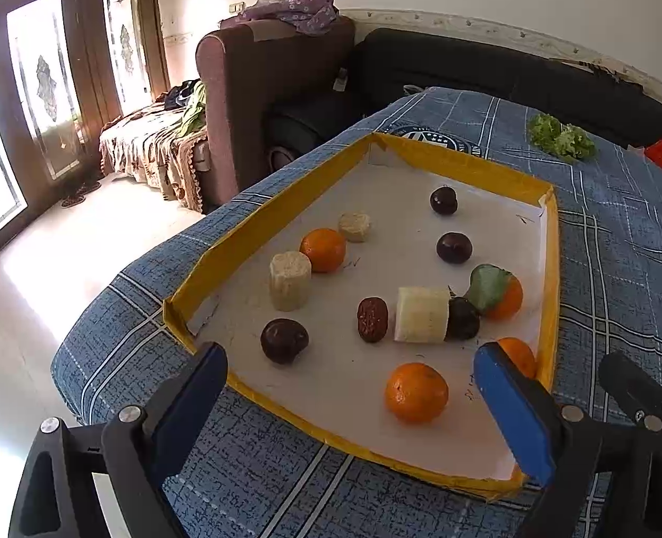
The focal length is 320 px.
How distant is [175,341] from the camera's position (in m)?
0.202

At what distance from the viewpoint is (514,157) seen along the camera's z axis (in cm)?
40.1

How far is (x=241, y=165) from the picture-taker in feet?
4.430

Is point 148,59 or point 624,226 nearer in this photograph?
point 624,226

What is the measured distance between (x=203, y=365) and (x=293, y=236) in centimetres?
19.3

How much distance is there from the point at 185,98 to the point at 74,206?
3.840 feet

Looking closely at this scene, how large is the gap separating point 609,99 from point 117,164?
2986 mm

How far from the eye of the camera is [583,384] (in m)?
0.166

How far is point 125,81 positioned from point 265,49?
207.8cm

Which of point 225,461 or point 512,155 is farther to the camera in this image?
point 512,155

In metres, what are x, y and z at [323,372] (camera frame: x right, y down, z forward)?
(-0.005, 0.063, 0.190)

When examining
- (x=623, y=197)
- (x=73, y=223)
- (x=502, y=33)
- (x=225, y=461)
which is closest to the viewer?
(x=225, y=461)

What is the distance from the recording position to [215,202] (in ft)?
5.195

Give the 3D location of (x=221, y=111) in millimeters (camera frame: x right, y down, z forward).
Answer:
(-460, -635, 1165)

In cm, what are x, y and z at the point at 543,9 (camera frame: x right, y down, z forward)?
(102.5, -127.2, 93.4)

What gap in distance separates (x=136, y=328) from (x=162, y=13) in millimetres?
3415

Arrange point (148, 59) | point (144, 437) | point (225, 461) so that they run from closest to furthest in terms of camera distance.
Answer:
point (144, 437)
point (225, 461)
point (148, 59)

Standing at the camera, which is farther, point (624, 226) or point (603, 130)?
point (603, 130)

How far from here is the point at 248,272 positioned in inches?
9.71

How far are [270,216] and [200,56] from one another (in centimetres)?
121.3

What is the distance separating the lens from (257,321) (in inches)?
8.60

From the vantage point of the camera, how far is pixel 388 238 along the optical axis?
0.912 ft

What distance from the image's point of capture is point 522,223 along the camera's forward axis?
292 millimetres
